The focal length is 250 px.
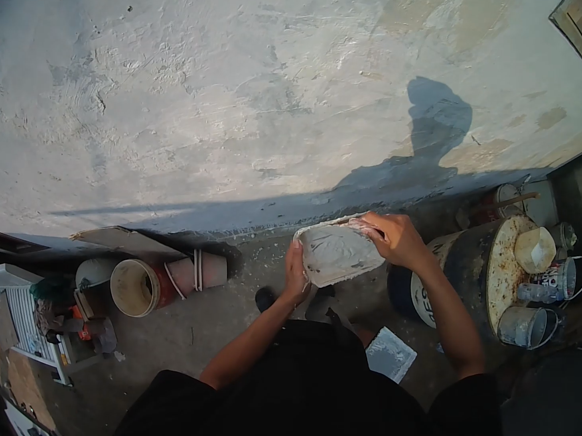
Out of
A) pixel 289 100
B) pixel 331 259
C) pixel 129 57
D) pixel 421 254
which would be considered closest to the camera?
pixel 129 57

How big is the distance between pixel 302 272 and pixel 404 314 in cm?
140.5

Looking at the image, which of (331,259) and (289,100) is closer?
(289,100)

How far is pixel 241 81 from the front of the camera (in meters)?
0.317

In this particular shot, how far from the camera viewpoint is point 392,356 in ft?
3.138

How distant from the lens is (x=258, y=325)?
40.7cm

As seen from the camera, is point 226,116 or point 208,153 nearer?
point 226,116

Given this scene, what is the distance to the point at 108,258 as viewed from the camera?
4.077 feet

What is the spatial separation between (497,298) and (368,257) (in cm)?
64.8

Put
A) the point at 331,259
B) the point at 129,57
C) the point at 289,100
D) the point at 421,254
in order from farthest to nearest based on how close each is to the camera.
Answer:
1. the point at 331,259
2. the point at 289,100
3. the point at 421,254
4. the point at 129,57

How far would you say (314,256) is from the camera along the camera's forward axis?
19.04 inches

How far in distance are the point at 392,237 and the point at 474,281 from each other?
65.5 centimetres

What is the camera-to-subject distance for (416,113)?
1.502ft

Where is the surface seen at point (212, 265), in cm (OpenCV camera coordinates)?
(-44.0, 26.6, 130.9)

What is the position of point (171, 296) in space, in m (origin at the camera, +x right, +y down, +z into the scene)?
(-0.742, 0.485, 1.330)

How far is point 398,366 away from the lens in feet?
3.108

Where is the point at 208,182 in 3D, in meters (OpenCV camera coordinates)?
(-0.229, -0.097, 0.651)

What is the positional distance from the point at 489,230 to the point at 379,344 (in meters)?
0.698

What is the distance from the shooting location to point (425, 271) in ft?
1.104

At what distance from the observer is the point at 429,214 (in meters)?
1.612

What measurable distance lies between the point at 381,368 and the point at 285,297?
90.1 cm

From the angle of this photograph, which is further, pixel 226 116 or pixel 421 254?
pixel 226 116

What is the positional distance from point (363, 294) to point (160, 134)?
4.825 ft
